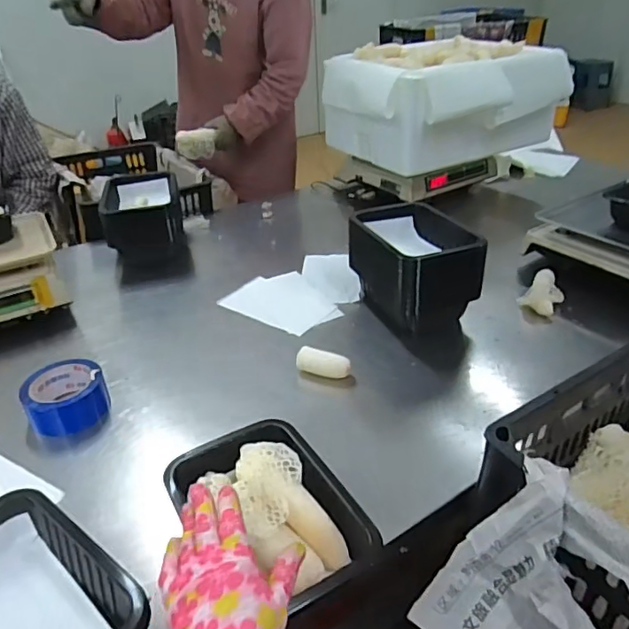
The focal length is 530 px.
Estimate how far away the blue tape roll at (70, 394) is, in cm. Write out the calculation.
Opposite edges: (19, 398), (110, 398)
Physical span ≈ 12.8 cm
Span in pixels = 110 - 19 = 91 px
Distance from the camera = focal length × physical span / span in pixels = 530 × 12.8 / 91 = 74.5 cm
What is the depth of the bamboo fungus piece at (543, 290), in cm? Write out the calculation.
Opposite edges: (549, 269), (522, 307)
Physical span ≈ 8.6 cm
Span in pixels = √((549 - 522)² + (307 - 269)²) = 47 px
Distance from the camera = focal length × physical span / span in pixels = 530 × 8.6 / 47 = 97.0 cm
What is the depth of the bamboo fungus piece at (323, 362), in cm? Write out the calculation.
Opposite edges: (296, 357), (350, 371)
Physical span ≈ 8.4 cm
Span in pixels = √((350 - 296)² + (371 - 357)²) = 56 px
Distance from the camera = focal length × physical span / span in pixels = 530 × 8.4 / 56 = 79.5 cm
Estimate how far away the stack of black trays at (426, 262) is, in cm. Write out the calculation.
Opposite edges: (348, 255), (486, 255)
Physical span ≈ 24.0 cm
Span in pixels = 486 - 348 = 138 px
Distance from the camera = focal length × physical span / span in pixels = 530 × 24.0 / 138 = 92.2 cm
